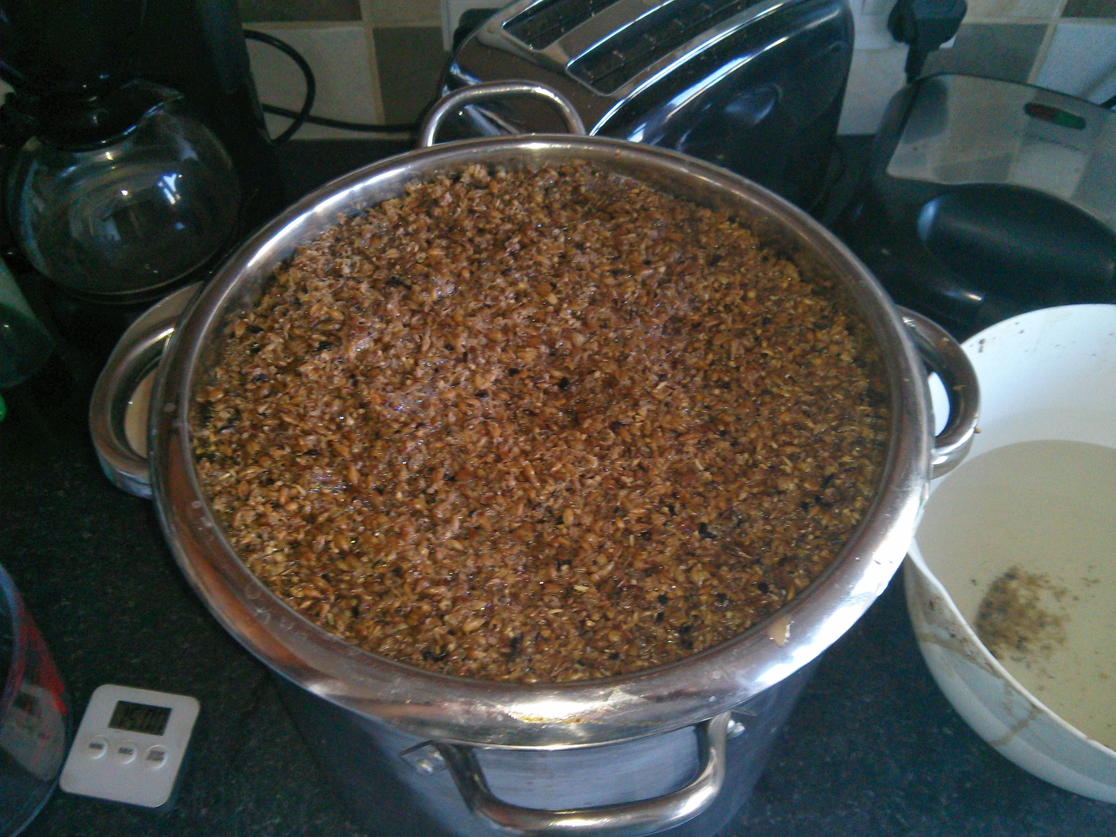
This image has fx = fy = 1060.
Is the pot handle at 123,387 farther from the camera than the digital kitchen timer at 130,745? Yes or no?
no
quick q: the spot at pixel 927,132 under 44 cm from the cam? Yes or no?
no
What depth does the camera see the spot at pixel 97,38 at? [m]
0.528 m
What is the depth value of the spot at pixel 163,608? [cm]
62.2 cm
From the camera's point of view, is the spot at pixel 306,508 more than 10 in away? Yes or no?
yes
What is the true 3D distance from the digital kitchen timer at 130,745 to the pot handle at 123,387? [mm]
213 mm
